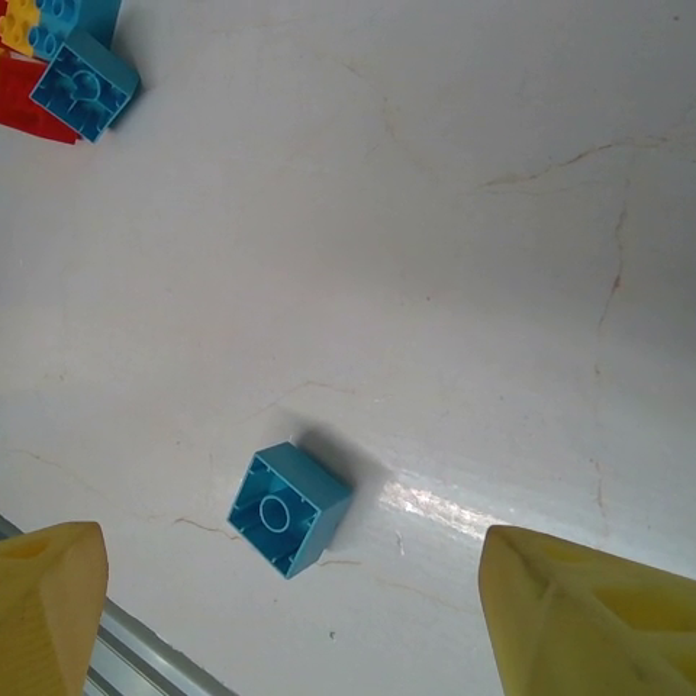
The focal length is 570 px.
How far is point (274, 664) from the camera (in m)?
0.23
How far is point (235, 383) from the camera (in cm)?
22.9
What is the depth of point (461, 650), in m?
0.18
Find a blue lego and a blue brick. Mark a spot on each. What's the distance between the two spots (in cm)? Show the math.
Blue lego: pixel (290, 506), depth: about 19.0 cm
Blue brick: pixel (87, 86), depth: about 24.9 cm
Gap across the image: about 19.0 cm
Depth gap = 24.9 - 19.0 = 5.9 cm
Distance = sqrt(gap across the image^2 + depth gap^2) = sqrt(19.0^2 + 5.9^2) = 19.9 cm
